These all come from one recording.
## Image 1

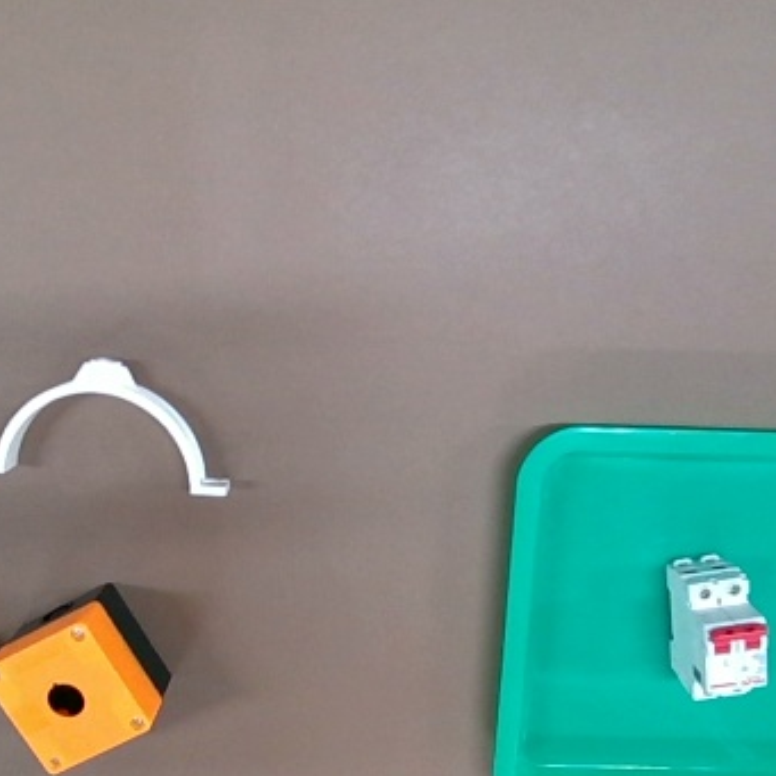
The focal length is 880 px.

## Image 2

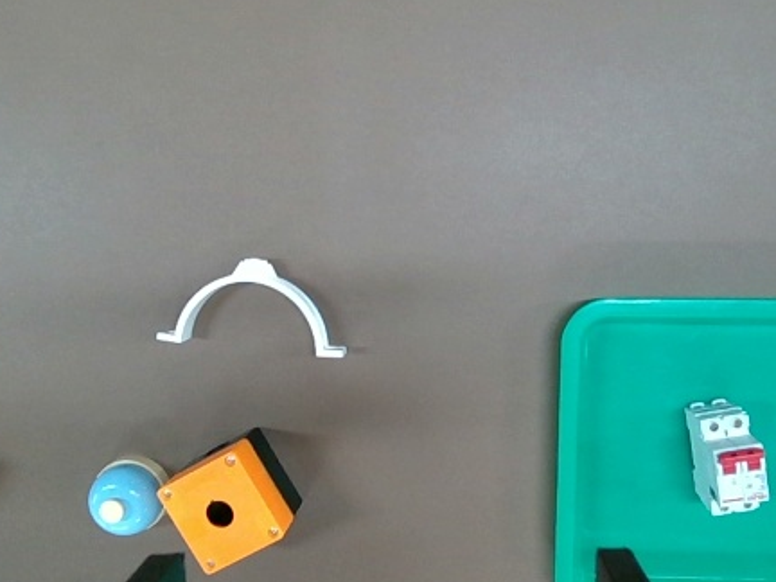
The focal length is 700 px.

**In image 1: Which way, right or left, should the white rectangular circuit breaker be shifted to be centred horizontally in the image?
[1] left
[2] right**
[1] left

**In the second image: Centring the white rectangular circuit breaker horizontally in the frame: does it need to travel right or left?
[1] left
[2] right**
[1] left

